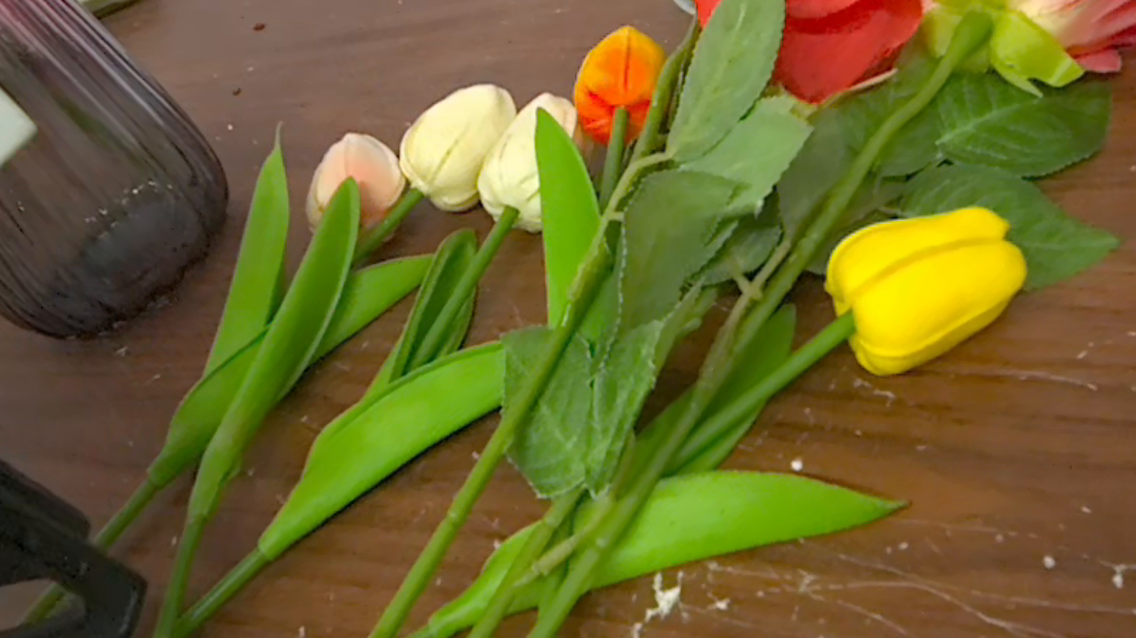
which is nearer, the yellow tulip at x=924, y=279 or the orange tulip at x=614, y=77
the yellow tulip
Please estimate how far the orange tulip at x=614, y=77 lies from the yellow tulip at x=924, y=279. A rough figure will do.
14 cm
Before I do anything, I need to know how wide the yellow tulip at x=924, y=279 is. A rough figure will do.
4 cm
